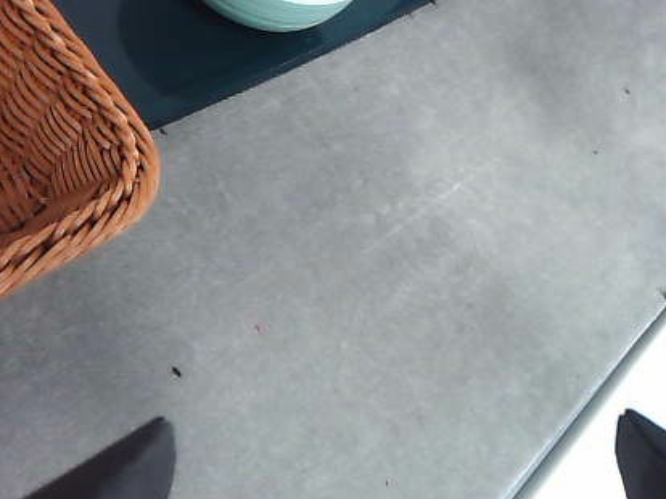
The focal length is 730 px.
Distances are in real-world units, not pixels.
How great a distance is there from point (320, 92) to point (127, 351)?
185 millimetres

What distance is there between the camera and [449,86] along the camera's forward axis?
1.529ft

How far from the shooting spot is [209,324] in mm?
348

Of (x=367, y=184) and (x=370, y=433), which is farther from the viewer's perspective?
(x=367, y=184)

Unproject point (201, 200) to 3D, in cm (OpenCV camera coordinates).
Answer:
(-6.5, -2.4, 37.1)

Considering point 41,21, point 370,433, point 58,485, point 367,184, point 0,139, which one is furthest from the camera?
point 367,184

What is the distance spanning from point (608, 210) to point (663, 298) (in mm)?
69

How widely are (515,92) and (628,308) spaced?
0.530 feet

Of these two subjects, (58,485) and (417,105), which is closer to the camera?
(58,485)

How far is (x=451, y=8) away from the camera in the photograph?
0.494 m

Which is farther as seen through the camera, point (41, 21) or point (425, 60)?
point (425, 60)

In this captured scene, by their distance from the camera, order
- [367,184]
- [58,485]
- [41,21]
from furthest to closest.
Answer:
[367,184]
[41,21]
[58,485]

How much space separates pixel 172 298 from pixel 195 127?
3.69 inches

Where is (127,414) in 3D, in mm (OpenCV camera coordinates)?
(-87, 70, 321)

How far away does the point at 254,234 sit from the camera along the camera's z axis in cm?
37.5

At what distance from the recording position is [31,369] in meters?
0.314

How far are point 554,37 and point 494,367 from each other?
10.39 inches

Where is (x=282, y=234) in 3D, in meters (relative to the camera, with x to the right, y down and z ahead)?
(-0.026, -0.008, 0.380)

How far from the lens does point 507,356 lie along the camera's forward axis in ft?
1.325

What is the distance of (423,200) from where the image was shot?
0.423 m

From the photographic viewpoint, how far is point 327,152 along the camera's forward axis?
0.411 meters

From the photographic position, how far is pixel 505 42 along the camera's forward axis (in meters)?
0.502

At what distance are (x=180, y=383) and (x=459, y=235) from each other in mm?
181
